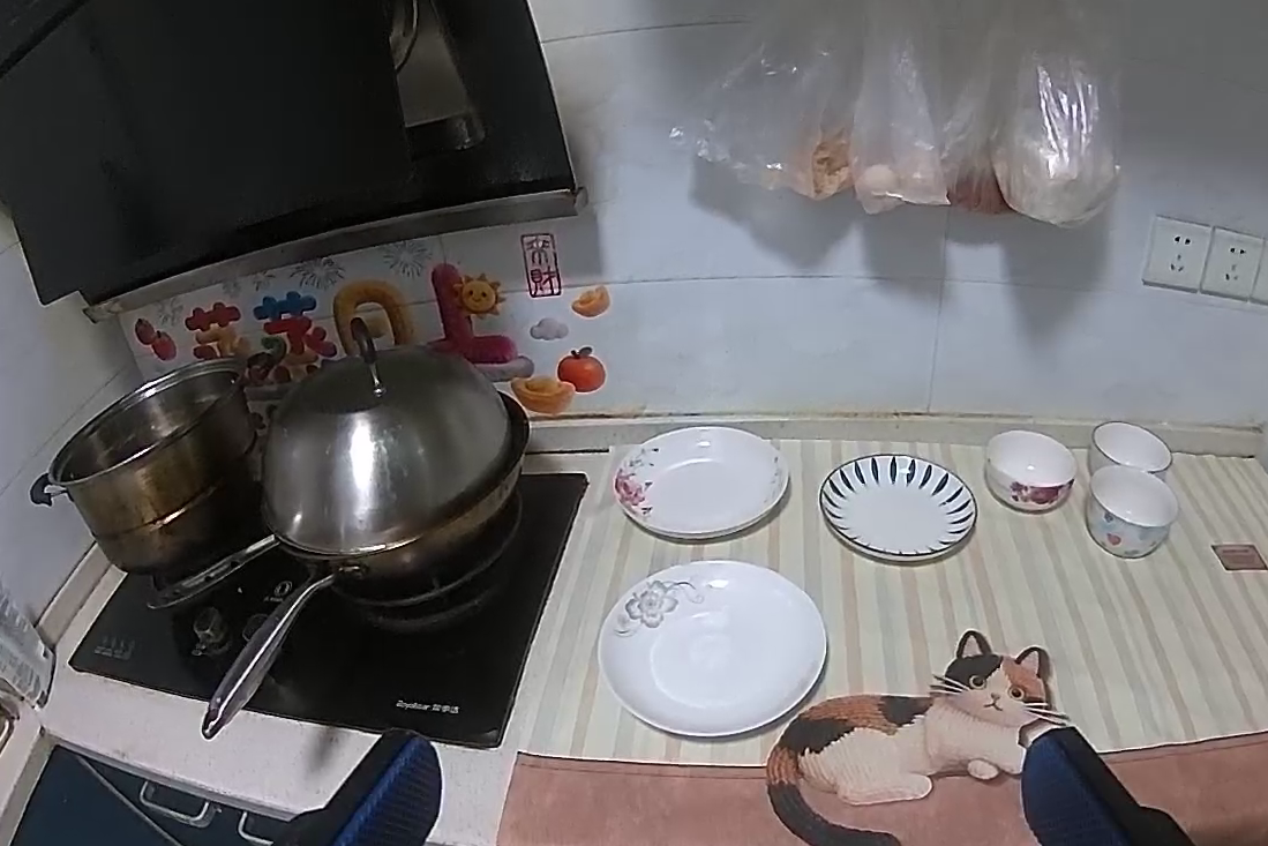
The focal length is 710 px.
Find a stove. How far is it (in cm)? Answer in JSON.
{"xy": [343, 652], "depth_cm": 66.5}
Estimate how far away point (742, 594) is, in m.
0.714
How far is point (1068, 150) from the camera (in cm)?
51.1
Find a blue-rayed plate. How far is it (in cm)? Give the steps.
Location: (899, 506)
Edge pixels: (820, 508), (976, 508)
Size in the image = 976 - 820 = 156 px
True size ≈ 18.2 cm
Depth = focal length * true size / size in the image = 710 * 18.2 / 156 = 82.8 cm
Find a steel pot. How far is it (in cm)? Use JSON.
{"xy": [152, 462], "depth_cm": 59.8}
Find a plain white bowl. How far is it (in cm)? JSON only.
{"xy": [1130, 446], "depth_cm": 78.0}
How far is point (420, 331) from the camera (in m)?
0.838
